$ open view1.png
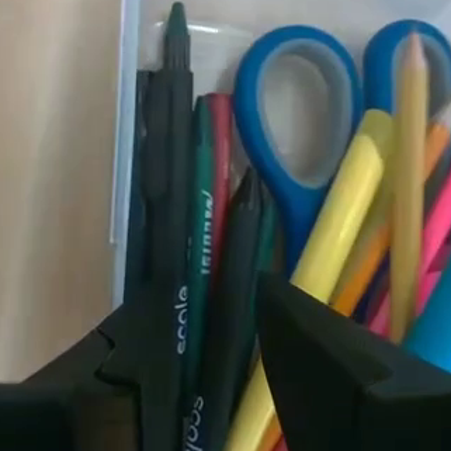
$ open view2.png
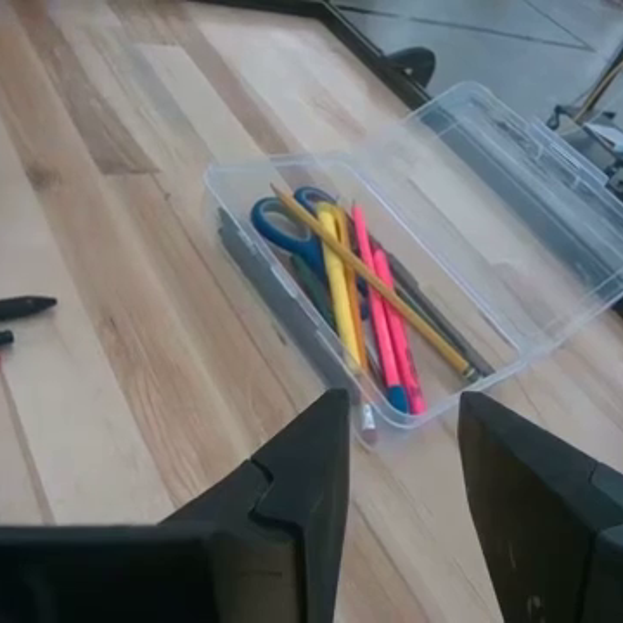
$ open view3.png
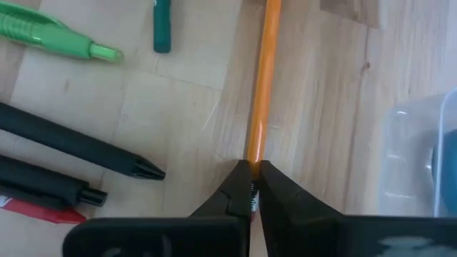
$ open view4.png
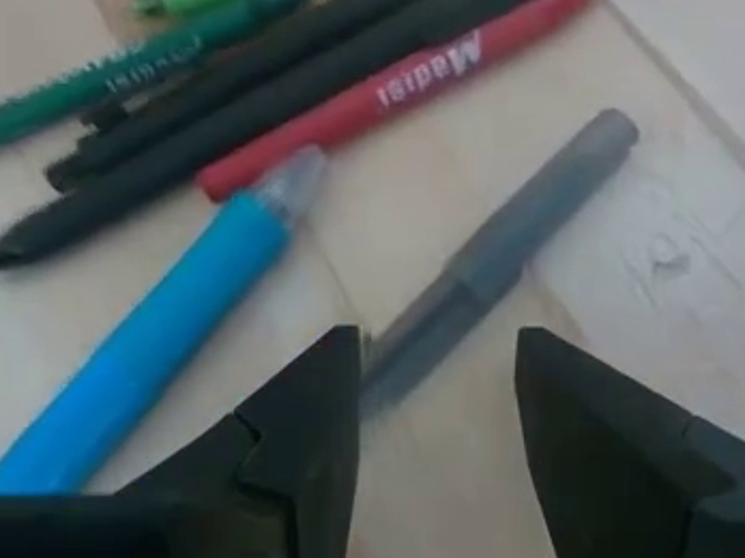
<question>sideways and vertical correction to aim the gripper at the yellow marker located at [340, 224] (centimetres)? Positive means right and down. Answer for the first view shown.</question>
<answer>[3.5, -0.9]</answer>
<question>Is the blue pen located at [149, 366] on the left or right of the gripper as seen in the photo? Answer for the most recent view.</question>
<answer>left</answer>
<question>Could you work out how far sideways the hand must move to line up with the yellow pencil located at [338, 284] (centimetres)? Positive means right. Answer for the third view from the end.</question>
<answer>-2.0</answer>
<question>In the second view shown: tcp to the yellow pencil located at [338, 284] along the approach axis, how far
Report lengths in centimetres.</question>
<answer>23.9</answer>
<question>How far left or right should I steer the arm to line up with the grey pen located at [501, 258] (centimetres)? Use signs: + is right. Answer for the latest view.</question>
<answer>1.2</answer>
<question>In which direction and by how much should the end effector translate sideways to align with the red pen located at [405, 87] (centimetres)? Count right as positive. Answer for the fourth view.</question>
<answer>-0.5</answer>
